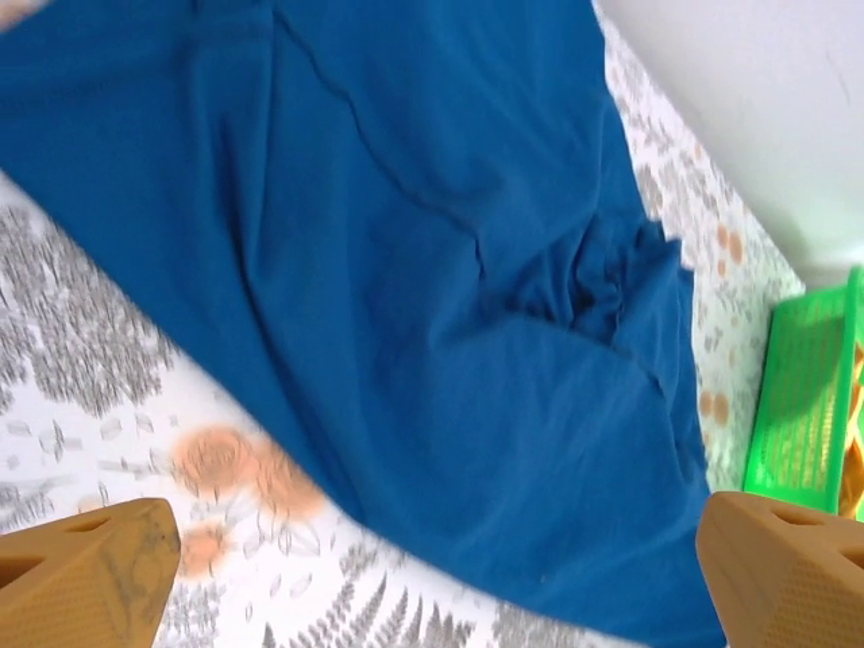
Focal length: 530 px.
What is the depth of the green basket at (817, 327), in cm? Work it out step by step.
Physical size ≈ 9.4 cm
Edge pixels: (764, 377), (850, 391)
Apparent size = √((850 − 764)² + (391 − 377)²) = 87 px
Depth = focal length × physical size ÷ apparent size = 530 × 9.4 ÷ 87 = 57.3 cm
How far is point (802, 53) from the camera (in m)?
0.502
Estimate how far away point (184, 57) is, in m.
0.236
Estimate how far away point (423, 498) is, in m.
0.290
